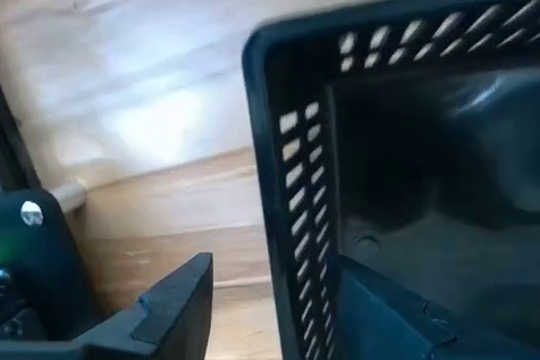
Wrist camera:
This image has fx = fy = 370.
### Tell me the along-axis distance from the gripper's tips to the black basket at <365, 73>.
~2.8 cm

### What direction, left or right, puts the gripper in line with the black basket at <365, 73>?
right

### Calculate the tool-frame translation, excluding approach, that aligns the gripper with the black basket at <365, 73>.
right: 2.9 cm and up: 5.6 cm

